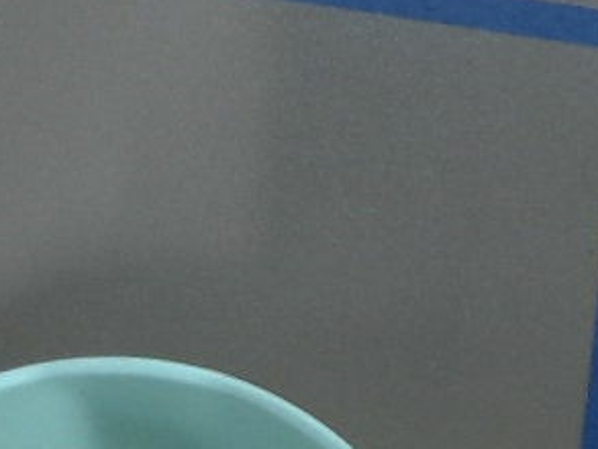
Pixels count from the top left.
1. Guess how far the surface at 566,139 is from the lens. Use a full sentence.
The estimated depth of the surface at 566,139 from the camera is 23.7 cm.
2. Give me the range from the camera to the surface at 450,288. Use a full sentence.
From the look of it, the surface at 450,288 is 23.3 cm from the camera.
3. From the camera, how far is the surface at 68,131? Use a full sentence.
Relative to the camera, the surface at 68,131 sits at a depth of 24.2 cm.
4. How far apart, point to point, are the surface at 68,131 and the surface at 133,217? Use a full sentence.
In the real scene, the surface at 68,131 and the surface at 133,217 are separated by 2.7 cm, point to point.
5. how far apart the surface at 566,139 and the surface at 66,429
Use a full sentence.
The surface at 566,139 and the surface at 66,429 are 13.8 cm apart.
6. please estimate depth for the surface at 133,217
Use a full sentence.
Seen from the camera, the surface at 133,217 lies at a depth of 23.8 cm.
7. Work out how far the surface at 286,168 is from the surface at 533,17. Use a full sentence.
The actual distance between the surface at 286,168 and the surface at 533,17 is close to 7.5 cm.
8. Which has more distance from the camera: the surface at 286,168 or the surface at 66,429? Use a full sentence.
Checking the surface at 66,429 against the surface at 286,168, the farther from the camera turns out to be the surface at 286,168.
